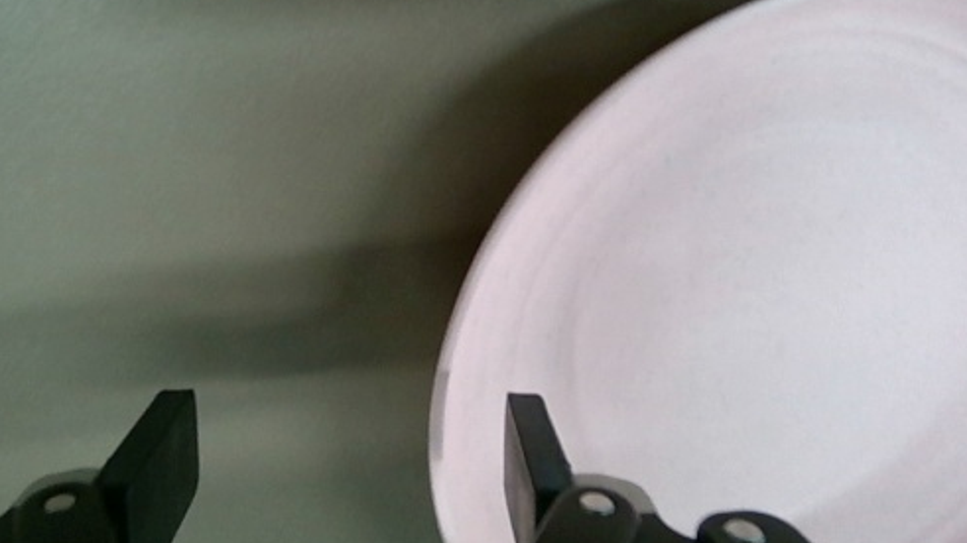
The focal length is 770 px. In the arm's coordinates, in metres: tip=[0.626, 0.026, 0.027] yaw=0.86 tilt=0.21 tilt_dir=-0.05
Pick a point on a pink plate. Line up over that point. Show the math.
Pink plate: at (784, 300)
Where the gripper would land: (338, 375)
Error right in the image ≈ 0.123 m
Error up in the image ≈ 0.012 m
Image right, in the arm's axes = (cos(yaw), sin(yaw)) = (cos(0.86), sin(0.86)) = (0.652, 0.758)
Image up, in the arm's axes = (-sin(yaw), cos(yaw)) = (-0.758, 0.652)
Move = error right · image right + error up · image up = 0.123 · (0.652, 0.758) + 0.012 · (-0.758, 0.652) = (0.071, 0.101) m
New position = tip + move = (0.626, 0.026) + (0.071, 0.101) = (0.697, 0.127) m
Distance to move = √(0.071² + 0.101²) = 0.123 m
Lined up before the move (within 0.02 m)? 0.123 ≥ 0.02, so no
